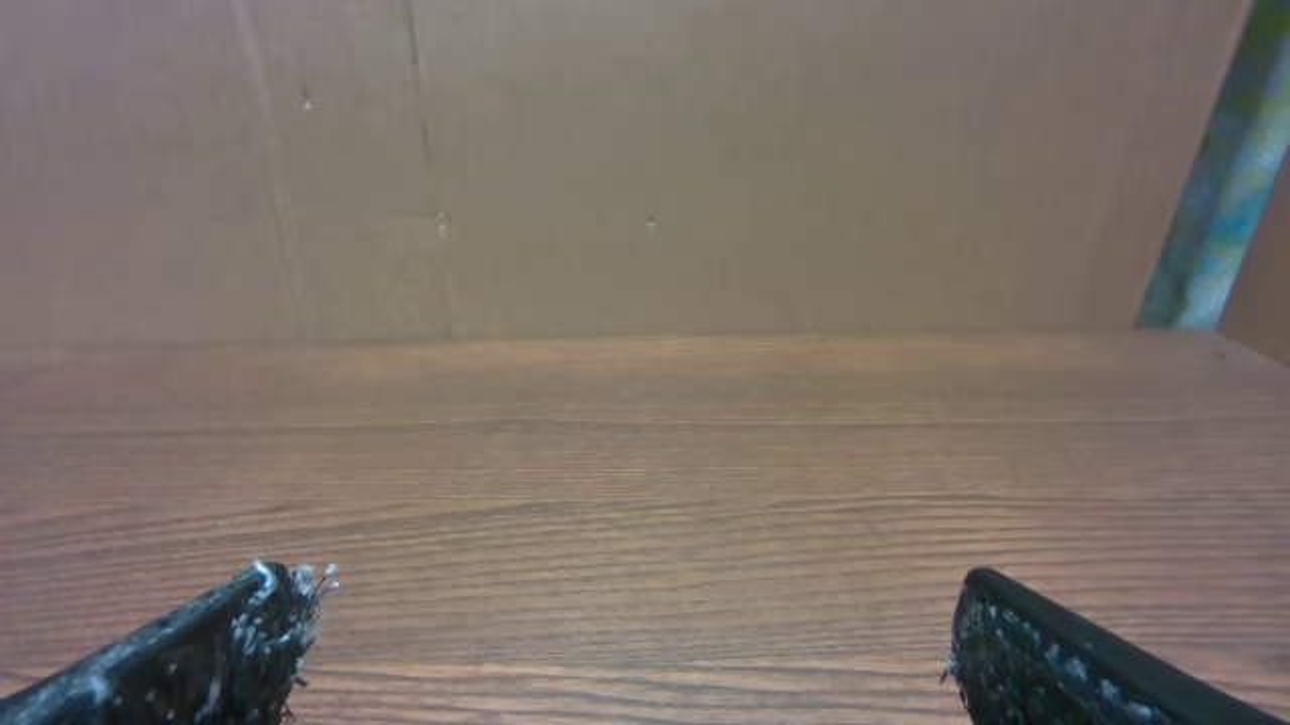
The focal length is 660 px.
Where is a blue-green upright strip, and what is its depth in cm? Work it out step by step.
Pixel: (1214, 192)
Endpoints: (1197, 157), (1273, 185)
Size in the image = √((1273 − 1197)² + (185 − 157)²) = 81 px
Physical size ≈ 6.9 cm
Depth = focal length × physical size ÷ size in the image = 660 × 6.9 ÷ 81 = 56.2 cm
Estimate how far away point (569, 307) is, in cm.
62.9
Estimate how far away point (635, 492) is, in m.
0.417
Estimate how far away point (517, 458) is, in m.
0.454
